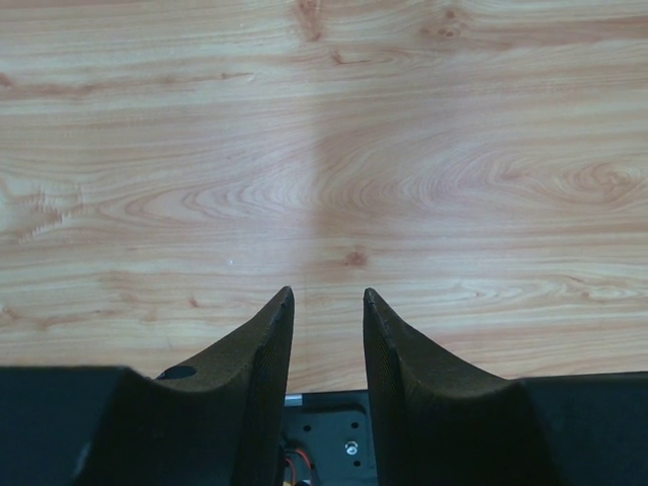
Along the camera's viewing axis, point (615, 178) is 28.6 centimeters out.
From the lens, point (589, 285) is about 30.9 centimeters away.
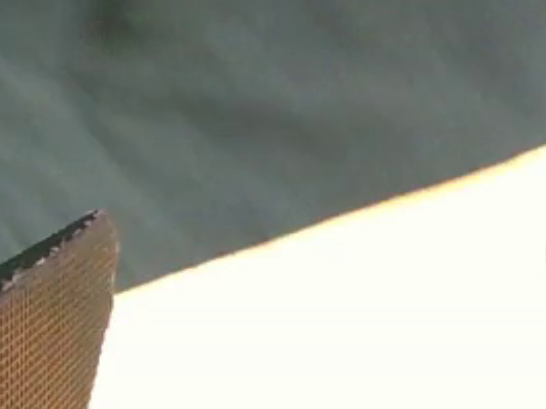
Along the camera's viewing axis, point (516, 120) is 23.7 centimeters out.
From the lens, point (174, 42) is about 24.0 centimeters away.
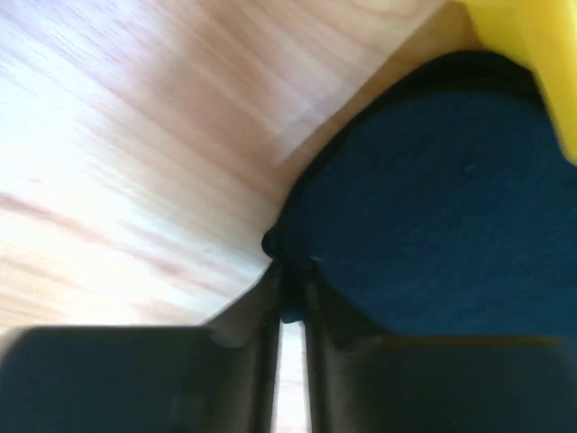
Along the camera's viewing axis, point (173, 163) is 11.2 centimeters out.
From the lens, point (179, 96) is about 10.0 centimeters away.
